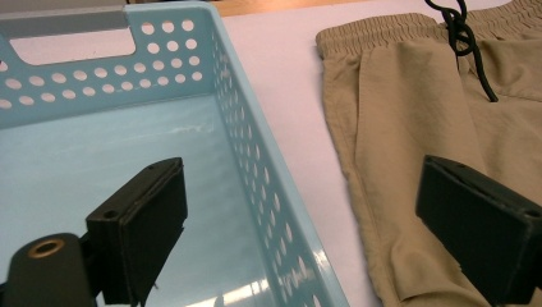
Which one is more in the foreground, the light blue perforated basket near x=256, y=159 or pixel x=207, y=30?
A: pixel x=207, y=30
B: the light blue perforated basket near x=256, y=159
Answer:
B
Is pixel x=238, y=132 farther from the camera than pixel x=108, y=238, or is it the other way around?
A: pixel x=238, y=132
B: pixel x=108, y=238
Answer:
A
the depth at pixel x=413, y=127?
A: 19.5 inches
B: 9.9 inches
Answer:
B
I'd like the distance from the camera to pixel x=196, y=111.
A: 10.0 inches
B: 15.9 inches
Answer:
A
